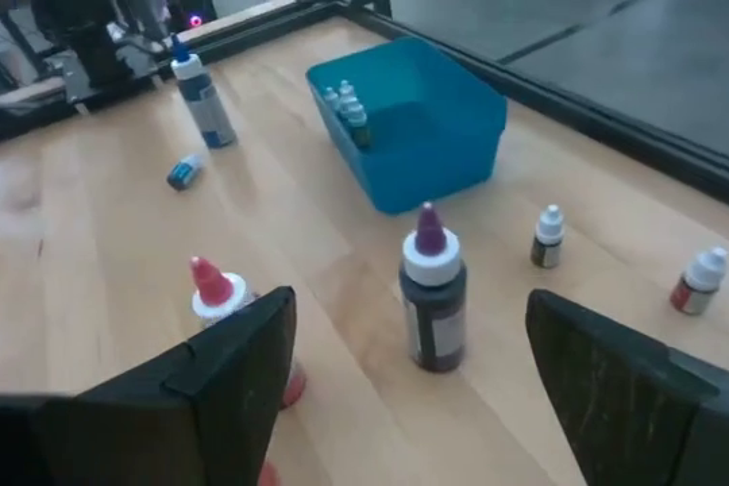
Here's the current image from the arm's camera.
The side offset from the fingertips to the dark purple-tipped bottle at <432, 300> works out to two centimetres to the right.
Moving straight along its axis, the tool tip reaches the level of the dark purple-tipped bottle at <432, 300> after nine centimetres.
